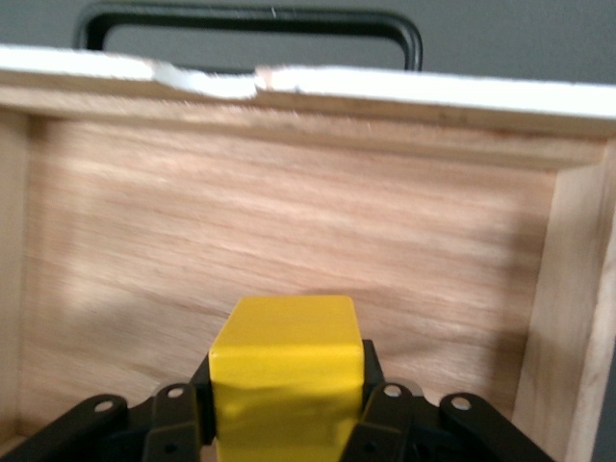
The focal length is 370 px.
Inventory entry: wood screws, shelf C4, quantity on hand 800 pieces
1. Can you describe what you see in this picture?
A black gripper holds a yellow block over an open wooden drawer or box, with a black handle visible beyond its white-topped edge.
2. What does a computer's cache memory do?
It keeps frequently used data close to the processor so it can be reached faster.
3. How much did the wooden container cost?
I can't tell that from the photo.
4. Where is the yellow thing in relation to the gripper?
It is between the black fingers of the gripper.
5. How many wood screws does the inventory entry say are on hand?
The entry lists 800 pieces on hand.
6. Compute the norm of the vector from point 347,173 to the yellow block @ 287,385.
about 0.116 m
7. Between point 347,173 and the yellow block @ 287,385, which is further from where the shot was taken?
point 347,173
